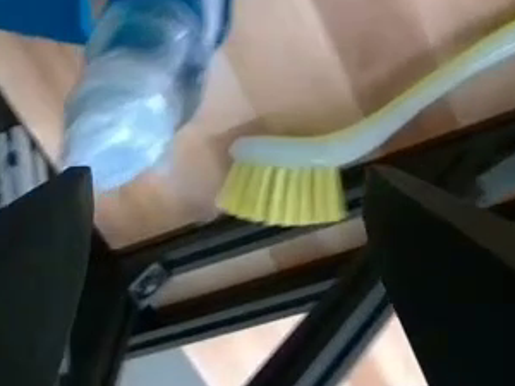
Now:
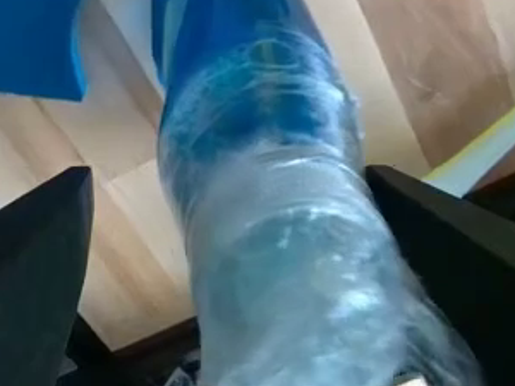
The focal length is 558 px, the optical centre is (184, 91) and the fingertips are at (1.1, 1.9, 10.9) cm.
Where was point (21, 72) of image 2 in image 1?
[45, 19]
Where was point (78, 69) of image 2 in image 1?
[84, 19]
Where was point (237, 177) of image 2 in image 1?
[96, 67]
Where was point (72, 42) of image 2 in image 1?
[81, 0]
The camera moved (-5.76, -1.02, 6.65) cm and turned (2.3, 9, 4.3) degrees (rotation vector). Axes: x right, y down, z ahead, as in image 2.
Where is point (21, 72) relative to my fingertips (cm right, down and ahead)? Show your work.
Same point in image 1: (45, 19)
Lens distortion: small
With the camera's turn undone = (45, 19) rotated by (-2.3, -9, -4.3) degrees = (-56, 53)
Shift in x = -56 - 21 = -77 px
Pixels from centre = -56 - 184 = -240 px
Depth = (focal length * move right - pixels from centre * move ahead) / shift = (558 * (-5.76) - (-240) * 6.65) / (-77) = (-3214.08 - (-1596)) / (-77) = -1618.08 / (-77) = 21.0 cm
Right of the camera = (x - centre x) * depth / focal length = (21 - 184) * 21.0 / 558 = -6.1 cm
Down from the camera = (y - centre y) * depth / focal length = (72 - 91) * 21.0 / 558 = -0.7 cm
Offset = (right, down, depth) - fingertips = (-6.1, -0.7, 21.0) - (1.1, 1.9, 10.9) = (-7.2, -2.6, 10.1) cm
Between the fingers? no
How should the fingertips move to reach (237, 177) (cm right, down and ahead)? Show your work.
Same point in image 1: (96, 67)
Lens distortion: small
With the camera's turn undone = (96, 67) rotated by (-2.3, -9, -4.3) degrees = (2, 99)
Shift in x = 2 - 237 = -235 px
Pixels from centre = 2 - 184 = -182 px
Depth = (focal length * move right - pixels from centre * move ahead) / shift = (558 * (-5.76) - (-182) * 6.65) / (-235) = (-3214.08 - (-1210.3)) / (-235) = -2003.78 / (-235) = 8.5 cm
Right of the camera = (x - centre x) * depth / focal length = (237 - 184) * 8.5 / 558 = 0.8 cm
Down from the camera = (y - centre y) * depth / focal length = (177 - 91) * 8.5 / 558 = 1.3 cm
Offset = (right, down, depth) - fingertips = (0.8, 1.3, 8.5) - (1.1, 1.9, 10.9) = (-0.3, -0.6, -2.4) cm
Between the fingers? maybe
